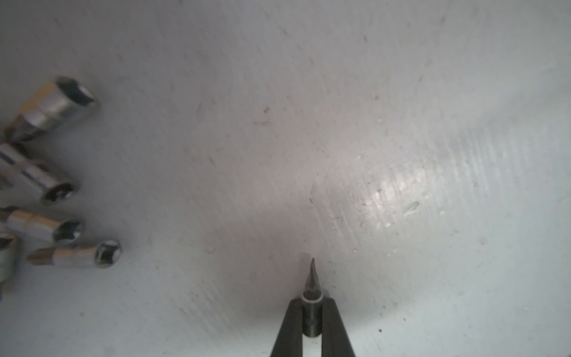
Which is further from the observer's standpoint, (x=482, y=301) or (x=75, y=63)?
(x=482, y=301)

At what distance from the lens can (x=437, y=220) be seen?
8.1cm

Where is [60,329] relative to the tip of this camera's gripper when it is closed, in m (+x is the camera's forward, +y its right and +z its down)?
(0.001, -0.113, 0.014)

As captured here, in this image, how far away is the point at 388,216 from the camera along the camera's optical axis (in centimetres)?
8.0

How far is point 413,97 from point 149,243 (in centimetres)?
11.5

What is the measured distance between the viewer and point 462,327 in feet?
0.31

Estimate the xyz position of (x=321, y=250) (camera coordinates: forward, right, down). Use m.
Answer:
(0.084, 0.011, 0.026)

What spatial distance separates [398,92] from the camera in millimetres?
69

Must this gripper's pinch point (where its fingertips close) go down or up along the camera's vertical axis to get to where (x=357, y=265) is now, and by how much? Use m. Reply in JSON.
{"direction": "up", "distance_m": 0.018}

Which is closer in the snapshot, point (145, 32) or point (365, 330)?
point (145, 32)

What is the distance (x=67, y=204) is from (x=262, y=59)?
9.2 cm

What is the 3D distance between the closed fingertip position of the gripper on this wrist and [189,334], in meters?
0.05

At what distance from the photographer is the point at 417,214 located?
80 mm

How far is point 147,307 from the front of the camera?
93 millimetres

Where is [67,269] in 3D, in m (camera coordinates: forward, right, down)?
(0.087, -0.100, 0.034)

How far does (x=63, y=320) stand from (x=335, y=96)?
0.15m

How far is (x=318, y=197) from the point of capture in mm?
78

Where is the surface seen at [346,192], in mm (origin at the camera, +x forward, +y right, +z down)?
(78, 20, 3)

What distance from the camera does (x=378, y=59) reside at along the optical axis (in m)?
0.07

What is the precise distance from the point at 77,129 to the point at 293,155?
7.7 cm

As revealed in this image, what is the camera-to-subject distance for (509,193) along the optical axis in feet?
0.26

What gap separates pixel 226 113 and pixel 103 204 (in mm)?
60

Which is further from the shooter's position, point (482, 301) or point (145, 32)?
point (482, 301)

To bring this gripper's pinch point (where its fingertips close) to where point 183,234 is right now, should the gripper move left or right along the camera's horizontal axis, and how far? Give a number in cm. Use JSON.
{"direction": "left", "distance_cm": 4.6}

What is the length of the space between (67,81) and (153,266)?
69 mm
